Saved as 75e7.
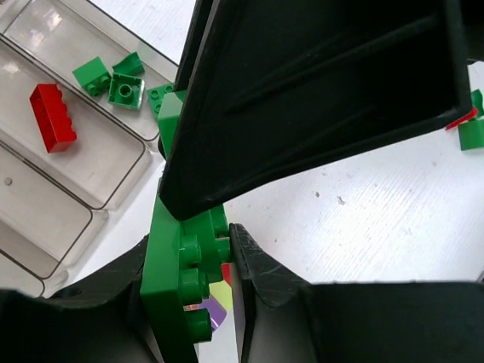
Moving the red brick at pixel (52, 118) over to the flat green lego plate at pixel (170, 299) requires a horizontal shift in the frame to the right.
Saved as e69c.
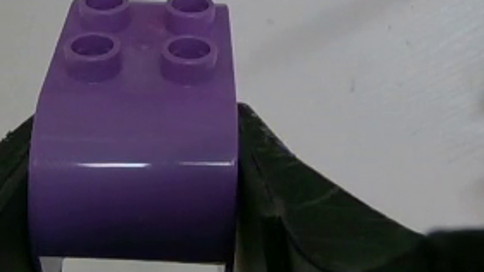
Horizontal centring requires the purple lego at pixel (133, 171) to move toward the right.
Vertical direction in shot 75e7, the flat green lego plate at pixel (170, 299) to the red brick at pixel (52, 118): up.
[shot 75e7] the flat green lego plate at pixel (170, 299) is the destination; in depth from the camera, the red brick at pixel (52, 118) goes closer
